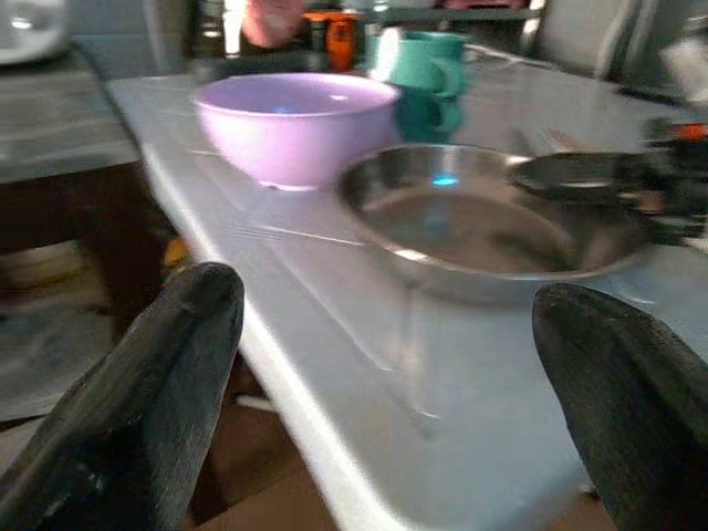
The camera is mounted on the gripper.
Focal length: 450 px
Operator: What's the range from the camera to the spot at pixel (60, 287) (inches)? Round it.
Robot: 37 in
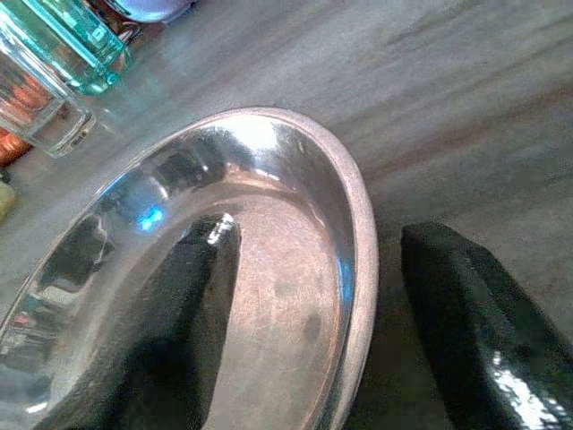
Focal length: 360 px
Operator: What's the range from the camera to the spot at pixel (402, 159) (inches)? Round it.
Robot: 5 in
